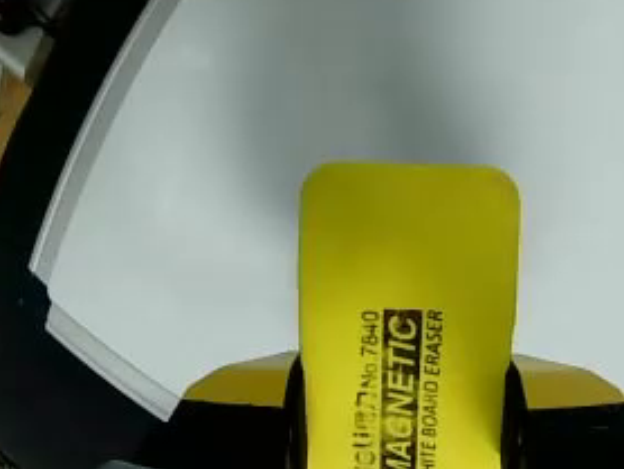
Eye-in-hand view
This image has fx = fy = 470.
Operator: How far back from the lens is the spot at column 515, row 382 in inches? Answer in a sentence.
Robot: It's 3.5 inches away.
Operator: How far back from the lens is the spot at column 158, row 5 in inches? Answer in a sentence.
Robot: It's 7.9 inches away.
Operator: How far back from the lens is the spot at column 398, row 203 in inches? Answer in a sentence.
Robot: It's 3.8 inches away.
Operator: How far back from the lens is the spot at column 398, row 402 in inches? Answer in a sentence.
Robot: It's 3.6 inches away.
Operator: How far back from the lens is the spot at column 70, row 189 in inches? Answer in a sentence.
Robot: It's 8.5 inches away.
Operator: How far back from the lens is the spot at column 407, row 313 in inches? Answer in a sentence.
Robot: It's 3.7 inches away.
